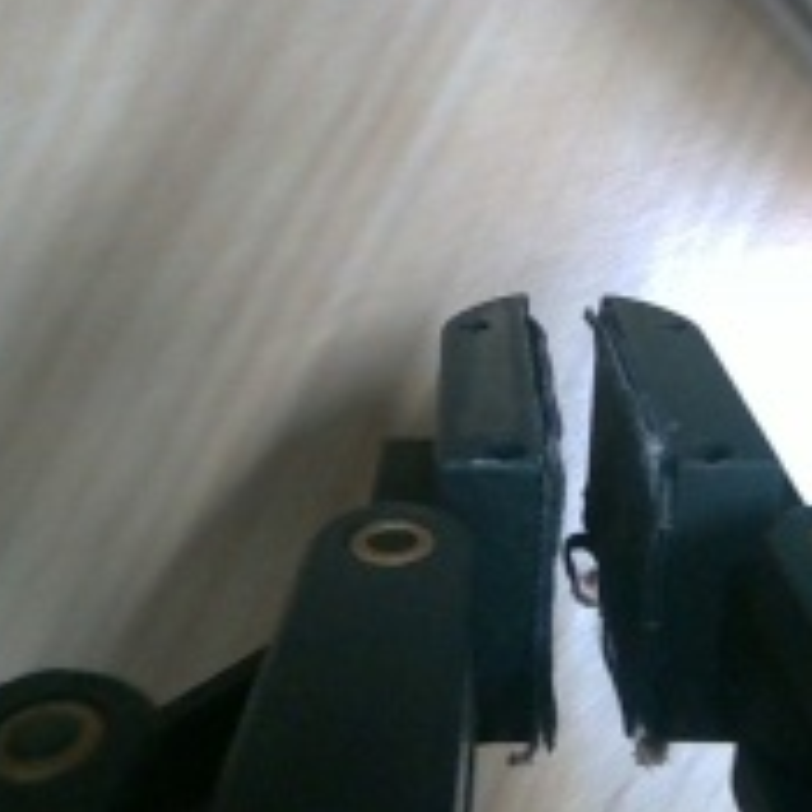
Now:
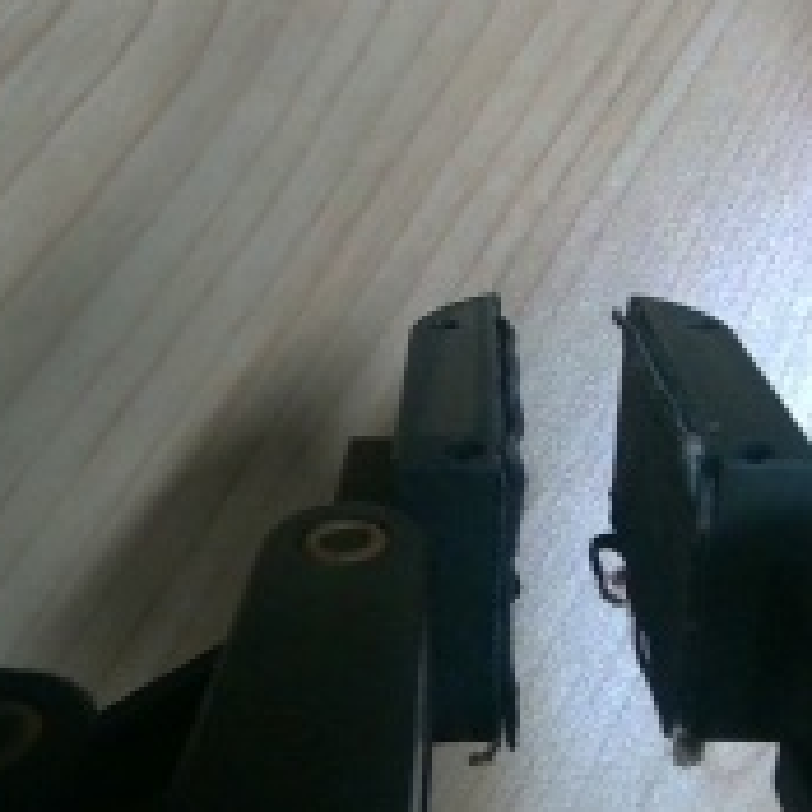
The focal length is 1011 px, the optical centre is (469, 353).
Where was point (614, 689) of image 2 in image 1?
hidden
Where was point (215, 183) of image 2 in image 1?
out of view
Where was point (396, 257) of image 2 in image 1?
[131, 355]
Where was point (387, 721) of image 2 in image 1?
on the gripper
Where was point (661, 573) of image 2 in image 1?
on the gripper
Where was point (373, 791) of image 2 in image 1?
on the gripper
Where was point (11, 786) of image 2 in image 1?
on the gripper
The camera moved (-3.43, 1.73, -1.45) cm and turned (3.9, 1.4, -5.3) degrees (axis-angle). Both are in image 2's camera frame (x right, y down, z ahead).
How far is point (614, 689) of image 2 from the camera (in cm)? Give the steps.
Same point in image 1: hidden, so can't triangulate
Depth ≈ 12.9 cm
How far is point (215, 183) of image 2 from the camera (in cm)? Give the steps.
Same point in image 1: out of view, so can't triangulate
Depth ≈ 13.3 cm
